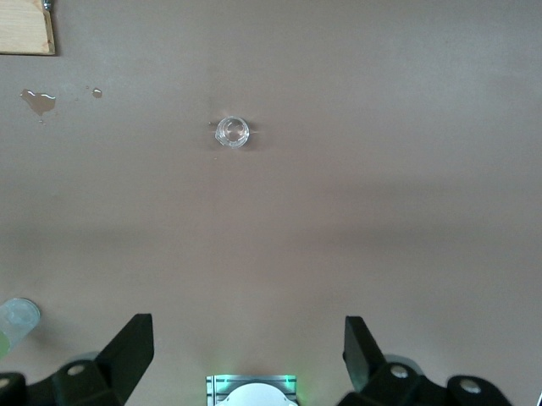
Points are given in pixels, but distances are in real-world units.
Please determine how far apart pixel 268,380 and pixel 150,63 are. About 671 mm
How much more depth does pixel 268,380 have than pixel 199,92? About 181 mm
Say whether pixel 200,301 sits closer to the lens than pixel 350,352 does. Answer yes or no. No
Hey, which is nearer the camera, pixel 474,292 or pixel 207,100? Pixel 207,100
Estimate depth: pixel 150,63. About 522 mm
